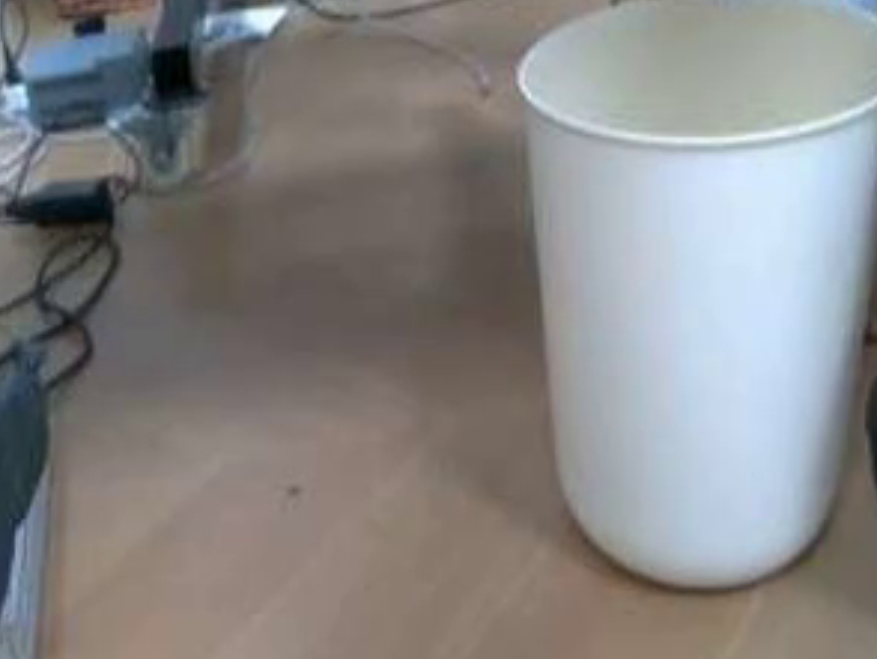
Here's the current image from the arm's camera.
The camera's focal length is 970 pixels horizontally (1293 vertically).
Question: Find the true width of the cream round bin. [mm] Answer in JSON.
Answer: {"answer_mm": 187}

Question: I'd like the distance from the camera to the cream round bin. [mm] Answer in JSON.
Answer: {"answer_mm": 508}

